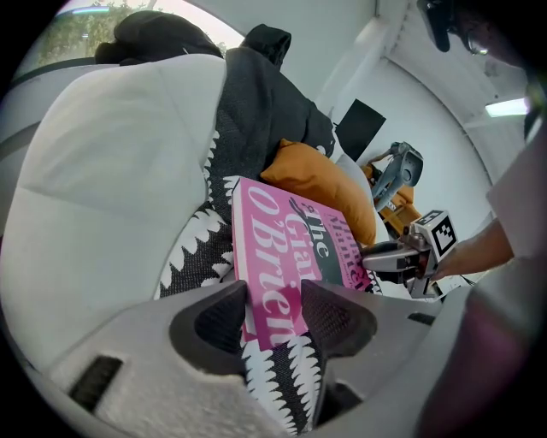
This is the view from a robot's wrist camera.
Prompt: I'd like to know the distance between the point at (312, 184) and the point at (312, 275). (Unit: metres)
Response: That's roughly 0.201 m.

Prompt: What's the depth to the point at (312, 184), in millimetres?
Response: About 264 mm.

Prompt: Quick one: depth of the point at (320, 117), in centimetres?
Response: 41.4 cm or so.

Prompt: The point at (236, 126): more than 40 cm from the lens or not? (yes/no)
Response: No

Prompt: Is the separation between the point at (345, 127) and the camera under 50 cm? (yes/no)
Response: No

